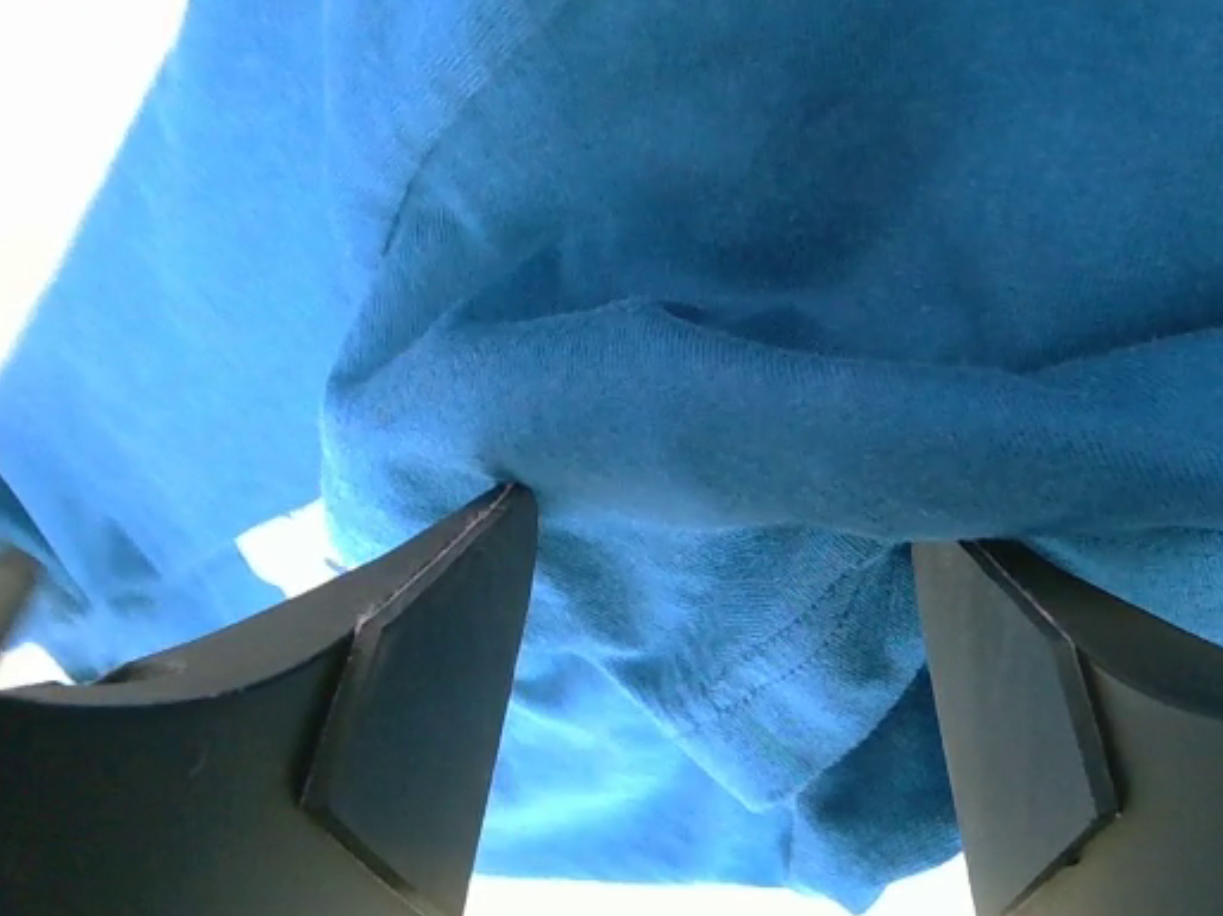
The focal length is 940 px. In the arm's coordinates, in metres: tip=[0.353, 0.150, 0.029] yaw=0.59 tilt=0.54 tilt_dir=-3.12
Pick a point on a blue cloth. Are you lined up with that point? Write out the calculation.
Blue cloth: at (810, 198)
Where the gripper would land: (719, 506)
Error right in the image ≈ 0.009 m
Error up in the image ≈ 0.049 m
Image right, in the arm's axes = (cos(yaw), sin(yaw)) = (cos(0.59), sin(0.59)) = (0.831, 0.556)
Image up, in the arm's axes = (-sin(yaw), cos(yaw)) = (-0.556, 0.831)
Move = error right · image right + error up · image up = 0.009 · (0.831, 0.556) + 0.049 · (-0.556, 0.831) = (-0.020, 0.046) m
New position = tip + move = (0.353, 0.150) + (-0.020, 0.046) = (0.333, 0.196) m
Distance to move = √((-0.020)² + 0.046²) = 0.050 m
Lined up (within 0.02 m)? 0.050 ≥ 0.02, so no
